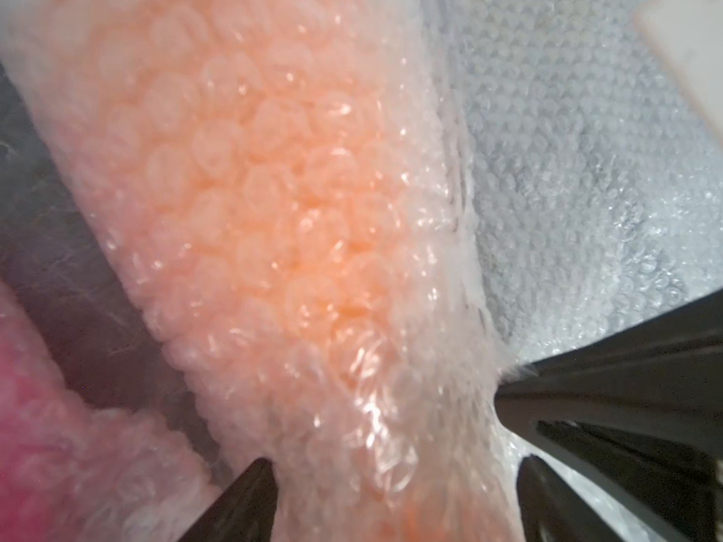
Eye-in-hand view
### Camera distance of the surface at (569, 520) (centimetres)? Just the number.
6.4

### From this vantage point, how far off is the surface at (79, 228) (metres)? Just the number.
0.124

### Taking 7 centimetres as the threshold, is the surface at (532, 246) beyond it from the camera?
Yes.

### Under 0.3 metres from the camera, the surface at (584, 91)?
Yes.

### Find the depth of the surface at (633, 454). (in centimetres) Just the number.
9.6

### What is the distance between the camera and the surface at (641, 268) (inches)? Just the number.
6.7

